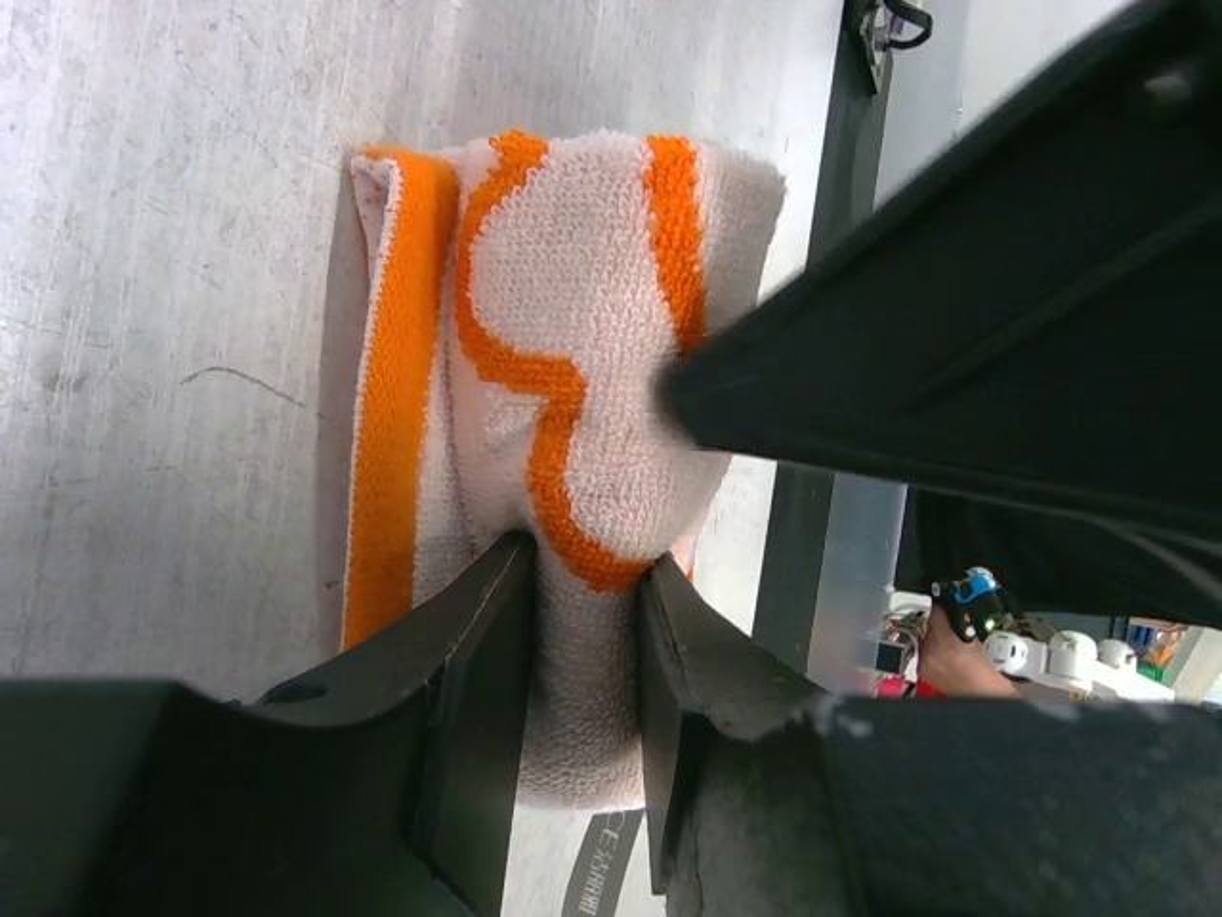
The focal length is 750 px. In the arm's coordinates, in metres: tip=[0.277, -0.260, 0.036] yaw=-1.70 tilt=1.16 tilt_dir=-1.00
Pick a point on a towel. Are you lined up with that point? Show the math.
Towel: pixel (545, 272)
Spot straight below the gripper: (474, 529)
Error right in the picture ≈ -0.019 m, after correcting for the viewing angle (in raw pixels, the point is right of the landing spot)
Error up in the picture ≈ 0.054 m
Picture right, in the arm's axes = (cos(yaw), sin(yaw)) = (cos(-1.70), sin(-1.70)) = (-0.129, -0.992)
Picture up, in the arm's axes = (-sin(yaw), cos(yaw)) = (0.992, -0.129)
Move = error right · picture right + error up · picture up = -0.019 · (-0.129, -0.992) + 0.054 · (0.992, -0.129) = (0.056, 0.012) m
New position = tip + move = (0.277, -0.260) + (0.056, 0.012) = (0.333, -0.248) m
Distance to move = √(0.056² + 0.012²) = 0.057 m
Lined up (within 0.02 m)? 0.057 ≥ 0.02, so no
